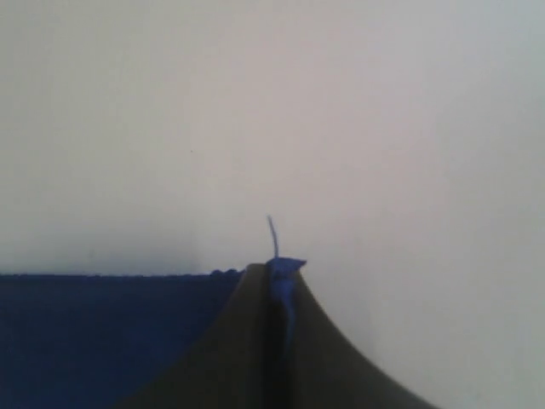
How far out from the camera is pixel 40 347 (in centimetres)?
15.0

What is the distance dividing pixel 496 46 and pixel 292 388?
0.161 metres

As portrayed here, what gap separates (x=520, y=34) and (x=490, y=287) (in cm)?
10.1

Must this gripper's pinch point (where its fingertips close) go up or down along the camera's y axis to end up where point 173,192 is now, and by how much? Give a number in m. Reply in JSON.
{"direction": "up", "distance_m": 0.030}

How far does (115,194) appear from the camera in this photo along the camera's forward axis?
0.160 meters

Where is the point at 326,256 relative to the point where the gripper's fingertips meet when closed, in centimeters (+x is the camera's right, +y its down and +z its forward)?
(2.1, -0.6, 3.6)

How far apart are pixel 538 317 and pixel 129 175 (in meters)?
0.159

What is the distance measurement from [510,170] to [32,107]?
7.31 inches

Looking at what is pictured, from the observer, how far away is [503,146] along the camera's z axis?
0.162 m

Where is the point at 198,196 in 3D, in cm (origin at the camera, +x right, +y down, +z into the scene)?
(-2.8, 0.4, 16.0)

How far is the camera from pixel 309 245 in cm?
15.6

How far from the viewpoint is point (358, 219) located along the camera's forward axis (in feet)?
0.518

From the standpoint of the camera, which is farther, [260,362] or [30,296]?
[30,296]

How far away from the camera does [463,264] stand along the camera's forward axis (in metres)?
0.155

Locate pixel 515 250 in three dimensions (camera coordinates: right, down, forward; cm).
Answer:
(9.0, 2.4, 15.5)

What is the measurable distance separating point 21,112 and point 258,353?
144mm

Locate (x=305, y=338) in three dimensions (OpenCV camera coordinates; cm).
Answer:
(0.6, 2.9, 8.0)

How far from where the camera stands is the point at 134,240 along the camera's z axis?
0.157 meters

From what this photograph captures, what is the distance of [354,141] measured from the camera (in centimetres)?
16.3

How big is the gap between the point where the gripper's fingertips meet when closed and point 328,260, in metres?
0.042

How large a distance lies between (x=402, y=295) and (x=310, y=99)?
0.082 meters

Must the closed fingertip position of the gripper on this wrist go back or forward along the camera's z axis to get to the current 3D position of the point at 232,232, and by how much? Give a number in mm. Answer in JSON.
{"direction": "forward", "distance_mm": 37}

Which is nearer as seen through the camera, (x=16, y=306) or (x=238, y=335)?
(x=238, y=335)

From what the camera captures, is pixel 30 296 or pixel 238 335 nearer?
pixel 238 335

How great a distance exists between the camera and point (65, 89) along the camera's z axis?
16.7cm
